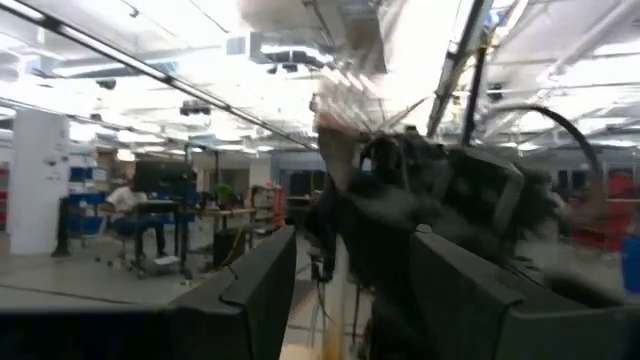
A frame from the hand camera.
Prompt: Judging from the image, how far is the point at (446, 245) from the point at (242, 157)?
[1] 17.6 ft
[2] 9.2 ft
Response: 1

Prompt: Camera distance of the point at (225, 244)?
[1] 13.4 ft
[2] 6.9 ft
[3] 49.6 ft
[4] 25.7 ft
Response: 1

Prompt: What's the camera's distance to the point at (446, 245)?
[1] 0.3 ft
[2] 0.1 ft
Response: 1

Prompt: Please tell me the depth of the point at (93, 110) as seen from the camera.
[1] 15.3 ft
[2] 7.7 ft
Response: 1

